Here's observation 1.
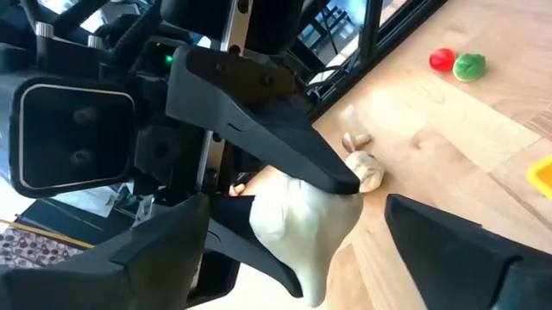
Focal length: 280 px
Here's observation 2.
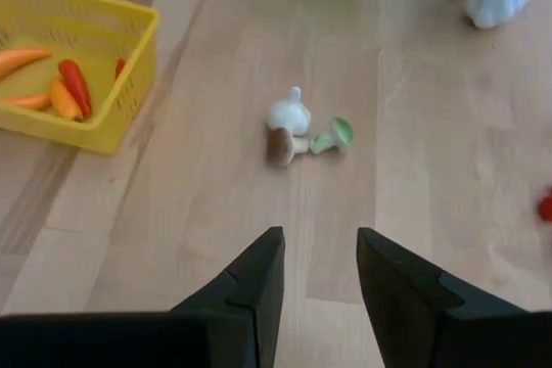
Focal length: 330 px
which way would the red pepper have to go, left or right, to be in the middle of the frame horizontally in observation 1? Left
